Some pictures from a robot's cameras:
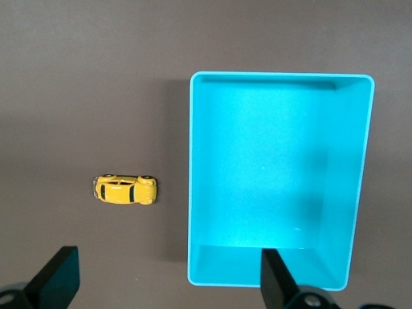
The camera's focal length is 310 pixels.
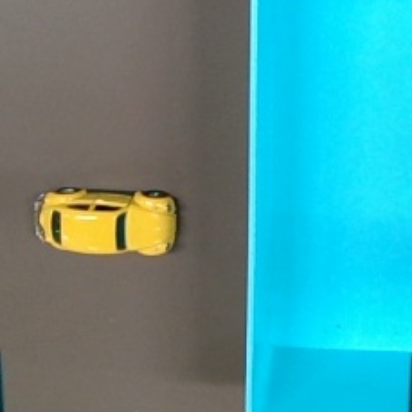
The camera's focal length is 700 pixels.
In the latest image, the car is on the left.
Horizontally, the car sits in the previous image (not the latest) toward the left.
